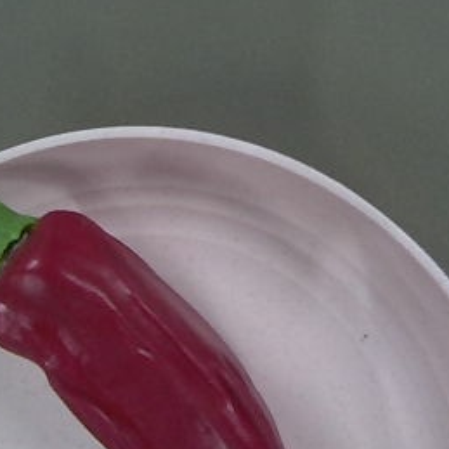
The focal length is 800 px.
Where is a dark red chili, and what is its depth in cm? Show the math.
Location: (73, 302)
Opposite edges: (45, 372), (150, 269)
Apparent size = sqrt((150 - 45)**2 + (372 - 269)**2) = 147 px
Physical size ~ 3.5 cm
Distance from the camera = focal length * physical size / apparent size = 800 * 3.5 / 147 = 19.0 cm
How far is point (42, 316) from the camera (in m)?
0.18
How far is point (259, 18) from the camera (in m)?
0.24
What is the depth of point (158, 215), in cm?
22.7
